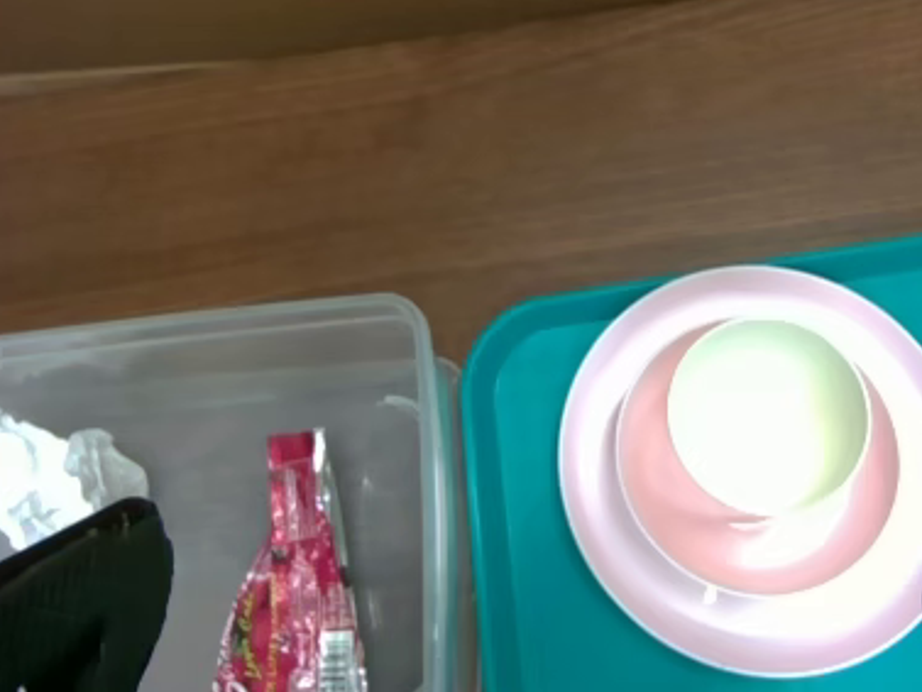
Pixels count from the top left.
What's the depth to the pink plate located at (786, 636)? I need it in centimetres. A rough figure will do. 34 centimetres, roughly.
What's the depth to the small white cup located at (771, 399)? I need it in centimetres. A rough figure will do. 30 centimetres, roughly.
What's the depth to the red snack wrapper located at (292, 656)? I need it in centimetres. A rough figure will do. 36 centimetres, roughly.
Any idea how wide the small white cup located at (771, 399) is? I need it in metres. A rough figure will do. 0.07 metres or so.
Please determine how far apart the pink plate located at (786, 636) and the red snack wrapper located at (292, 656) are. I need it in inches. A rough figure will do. Around 9 inches.
